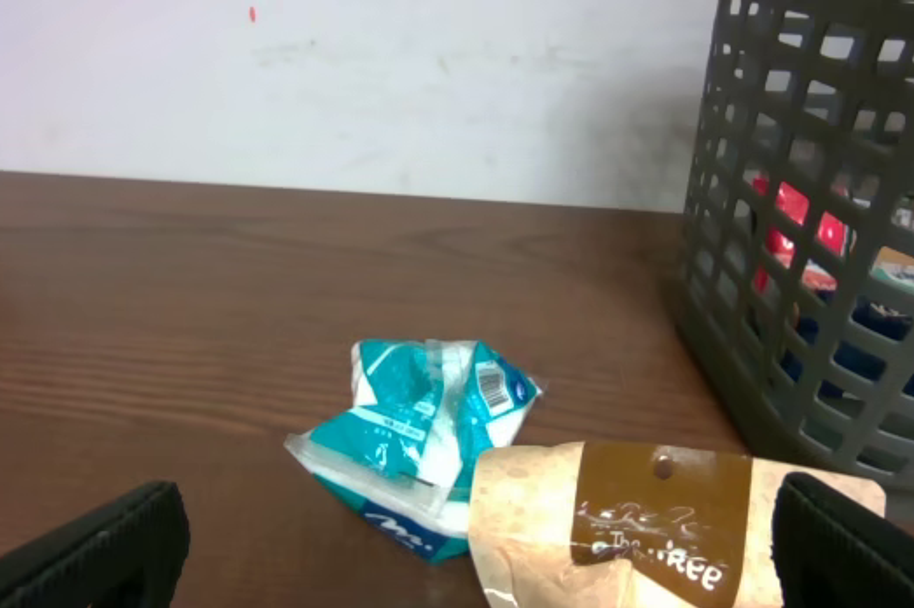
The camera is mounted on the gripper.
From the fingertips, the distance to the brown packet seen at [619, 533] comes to 15.7 centimeters.
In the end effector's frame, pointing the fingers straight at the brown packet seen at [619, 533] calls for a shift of 6.7 centimeters to the right and 10.6 centimeters down.
